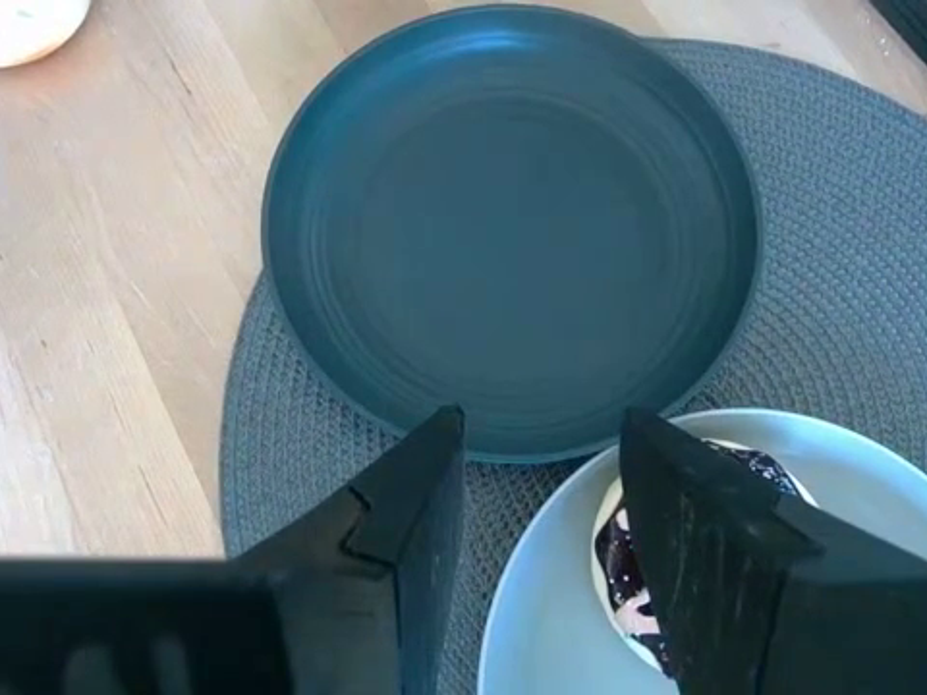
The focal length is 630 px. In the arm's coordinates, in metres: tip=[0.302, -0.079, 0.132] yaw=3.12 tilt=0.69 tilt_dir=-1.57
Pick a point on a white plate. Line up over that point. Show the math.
White plate: pixel (557, 653)
Going straight down, the gripper lands at: (515, 513)
Error right in the picture ≈ 0.015 m
Error up in the picture ≈ -0.050 m
Picture right, in the arm's axes = (cos(yaw), sin(yaw)) = (cos(3.12), sin(3.12)) = (-1.000, 0.022)
Picture up, in the arm's axes = (-sin(yaw), cos(yaw)) = (-0.022, -1.000)
Move = error right × picture right + error up × picture up = 0.015 × (-1.000, 0.022) + (-0.050) × (-0.022, -1.000) = (-0.014, 0.050) m
Target = tip + move = (0.302, -0.079) + (-0.014, 0.050) = (0.288, -0.029) m
Length of the move = √((-0.014)² + 0.050²) = 0.052 m
Already lined up (within 0.02 m)? 0.052 ≥ 0.02, so no
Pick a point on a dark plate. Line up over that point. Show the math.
Dark plate: pixel (510, 211)
Going straight down, the gripper lands at: (515, 513)
Error right in the picture ≈ -0.001 m
Error up in the picture ≈ 0.126 m
Picture right, in the arm's axes = (cos(yaw), sin(yaw)) = (cos(3.12), sin(3.12)) = (-1.000, 0.022)
Picture up, in the arm's axes = (-sin(yaw), cos(yaw)) = (-0.022, -1.000)
Move = error right × picture right + error up × picture up = -0.001 × (-1.000, 0.022) + 0.126 × (-0.022, -1.000) = (-0.002, -0.126) m
Target = tip + move = (0.302, -0.079) + (-0.002, -0.126) = (0.300, -0.205) m
Length of the move = √((-0.002)² + (-0.126)²) = 0.126 m
Already lined up (within 0.02 m)? 0.126 ≥ 0.02, so no
